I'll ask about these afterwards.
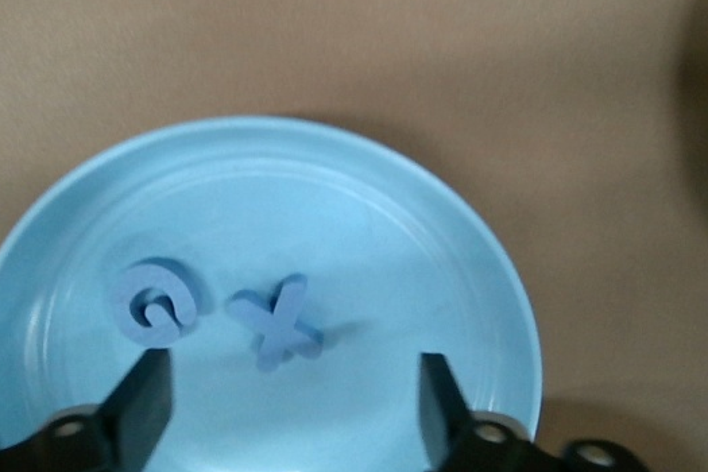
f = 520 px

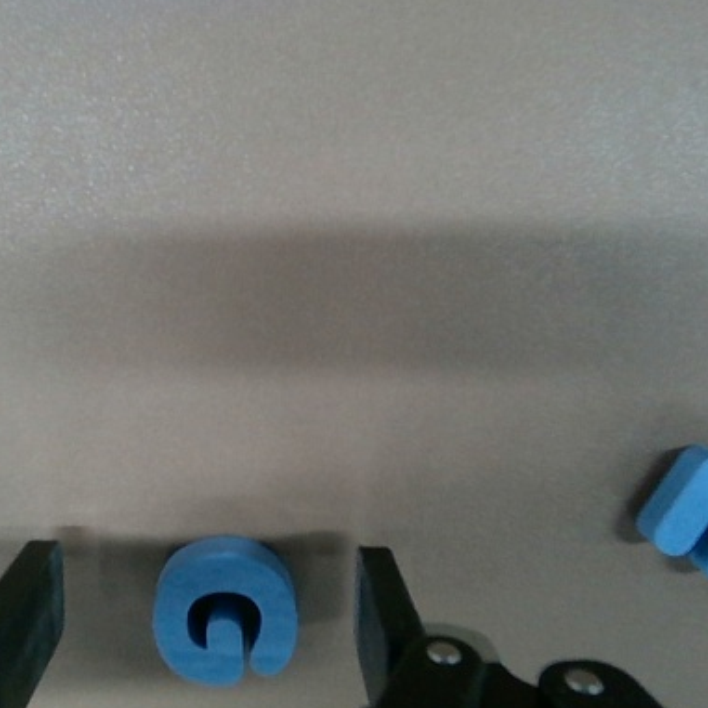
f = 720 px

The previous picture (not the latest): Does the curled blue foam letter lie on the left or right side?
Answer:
Left.
